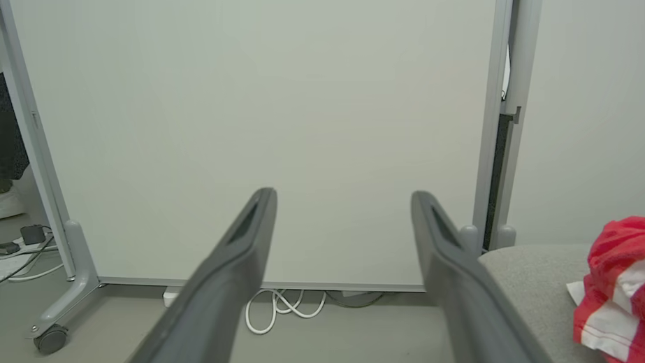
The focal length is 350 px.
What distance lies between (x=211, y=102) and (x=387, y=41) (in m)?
0.377

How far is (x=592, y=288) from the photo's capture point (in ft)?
0.935

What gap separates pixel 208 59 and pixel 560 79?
684mm

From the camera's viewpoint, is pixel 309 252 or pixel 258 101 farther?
pixel 309 252

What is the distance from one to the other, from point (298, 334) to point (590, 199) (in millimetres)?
715

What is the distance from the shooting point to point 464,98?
0.654m

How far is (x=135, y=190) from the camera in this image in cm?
82.8

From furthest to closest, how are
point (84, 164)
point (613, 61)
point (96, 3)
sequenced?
point (84, 164) → point (96, 3) → point (613, 61)

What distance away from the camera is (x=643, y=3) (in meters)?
0.541

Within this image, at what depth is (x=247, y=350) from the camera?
77.2cm

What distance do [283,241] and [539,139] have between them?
0.598 meters

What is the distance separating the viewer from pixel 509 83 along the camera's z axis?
25.06 inches

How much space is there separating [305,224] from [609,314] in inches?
23.89

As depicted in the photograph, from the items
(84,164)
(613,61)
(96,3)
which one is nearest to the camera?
(613,61)

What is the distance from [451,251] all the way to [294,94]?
65.2 centimetres

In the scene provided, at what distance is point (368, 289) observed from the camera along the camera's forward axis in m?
0.838

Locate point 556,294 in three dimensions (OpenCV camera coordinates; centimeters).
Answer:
(25.9, 12.6, 35.7)

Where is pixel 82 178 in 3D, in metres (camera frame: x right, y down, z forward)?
(-0.568, -0.006, 0.837)

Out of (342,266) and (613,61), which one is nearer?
(613,61)

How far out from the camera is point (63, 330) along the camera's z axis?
32.09 inches

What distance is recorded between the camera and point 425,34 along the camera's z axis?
62.4 cm

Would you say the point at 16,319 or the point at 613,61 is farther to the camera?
the point at 16,319

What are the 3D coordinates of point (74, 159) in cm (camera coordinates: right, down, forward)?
(-57.6, -5.0, 82.2)
